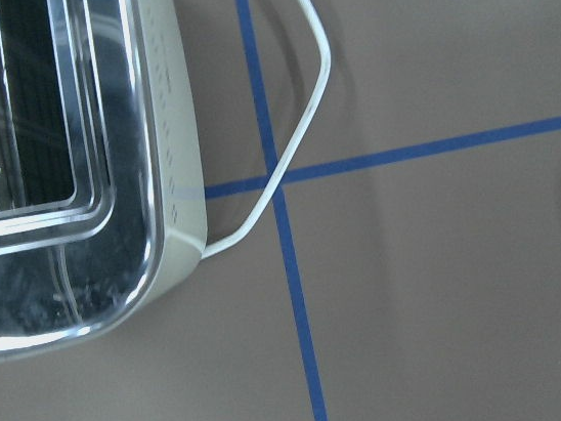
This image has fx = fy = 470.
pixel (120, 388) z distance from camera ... 377 millimeters
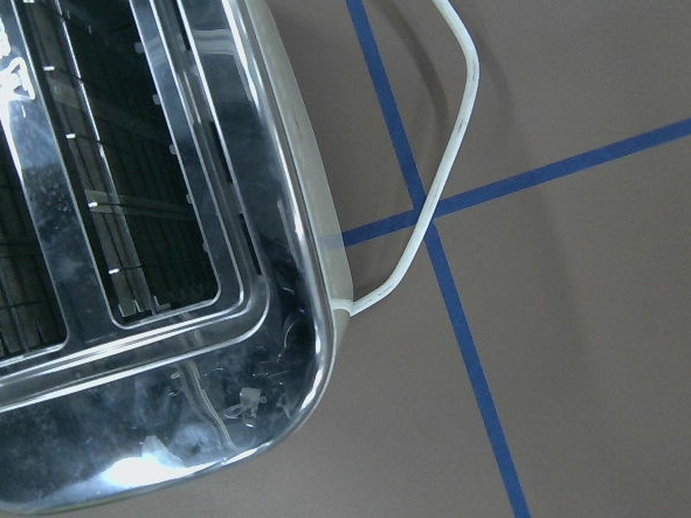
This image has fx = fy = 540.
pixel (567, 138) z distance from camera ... 351 millimeters
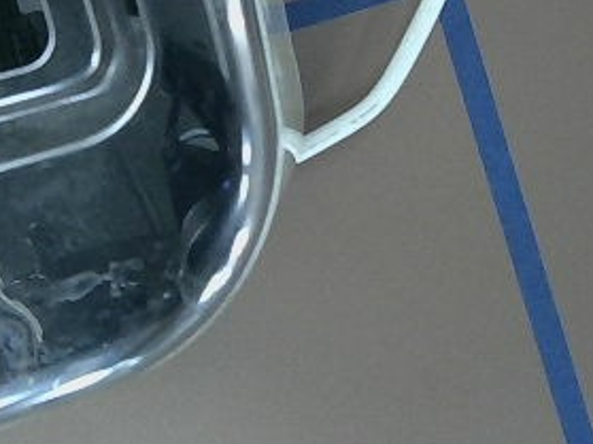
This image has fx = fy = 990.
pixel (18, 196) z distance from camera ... 163 millimeters
